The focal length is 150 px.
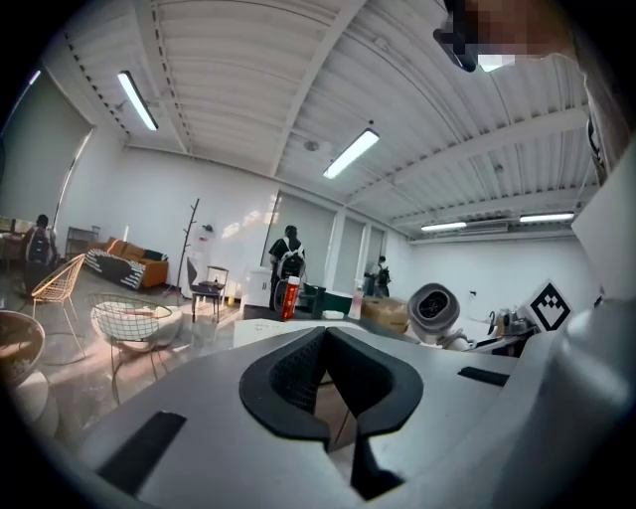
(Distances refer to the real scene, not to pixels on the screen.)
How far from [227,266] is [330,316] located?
8.788 feet

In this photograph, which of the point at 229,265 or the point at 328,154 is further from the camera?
the point at 229,265

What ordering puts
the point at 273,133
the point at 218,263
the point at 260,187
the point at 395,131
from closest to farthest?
the point at 395,131
the point at 273,133
the point at 218,263
the point at 260,187

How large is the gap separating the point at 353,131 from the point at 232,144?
2.247 m

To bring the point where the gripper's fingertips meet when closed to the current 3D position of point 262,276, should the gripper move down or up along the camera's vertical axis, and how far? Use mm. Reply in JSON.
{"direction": "down", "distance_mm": 356}

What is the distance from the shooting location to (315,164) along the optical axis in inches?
104.68

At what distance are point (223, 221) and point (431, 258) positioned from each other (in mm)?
5782

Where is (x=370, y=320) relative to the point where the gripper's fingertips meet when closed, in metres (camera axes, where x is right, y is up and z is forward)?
(0.302, -0.393, 0.818)

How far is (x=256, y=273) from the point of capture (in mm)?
2472

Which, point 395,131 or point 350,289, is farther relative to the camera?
point 350,289

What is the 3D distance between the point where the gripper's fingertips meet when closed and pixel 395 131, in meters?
2.399

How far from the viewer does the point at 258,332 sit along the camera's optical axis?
0.470 m

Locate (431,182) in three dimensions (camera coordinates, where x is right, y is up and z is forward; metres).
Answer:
(2.012, 1.327, 2.291)

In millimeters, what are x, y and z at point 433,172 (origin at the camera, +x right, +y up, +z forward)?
(1876, 1384, 2040)

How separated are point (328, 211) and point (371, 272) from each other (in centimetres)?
217.9

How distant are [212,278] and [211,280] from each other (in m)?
0.039

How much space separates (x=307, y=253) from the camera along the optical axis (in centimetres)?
354.0

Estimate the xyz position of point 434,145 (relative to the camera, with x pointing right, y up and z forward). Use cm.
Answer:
(155.0, 150.8, 153.8)

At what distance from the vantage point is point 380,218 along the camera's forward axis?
4.213 m

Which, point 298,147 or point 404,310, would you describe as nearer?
point 298,147

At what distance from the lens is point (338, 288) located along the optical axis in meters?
3.831

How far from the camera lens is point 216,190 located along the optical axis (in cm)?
257.9

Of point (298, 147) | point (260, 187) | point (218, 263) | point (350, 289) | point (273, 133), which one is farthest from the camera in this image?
point (350, 289)

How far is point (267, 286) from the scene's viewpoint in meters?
2.552

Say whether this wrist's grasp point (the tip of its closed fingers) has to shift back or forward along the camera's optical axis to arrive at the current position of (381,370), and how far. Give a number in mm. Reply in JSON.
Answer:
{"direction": "back", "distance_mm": 53}

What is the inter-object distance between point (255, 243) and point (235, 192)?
1.177 metres

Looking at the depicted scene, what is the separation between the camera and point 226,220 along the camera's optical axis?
105.96 inches
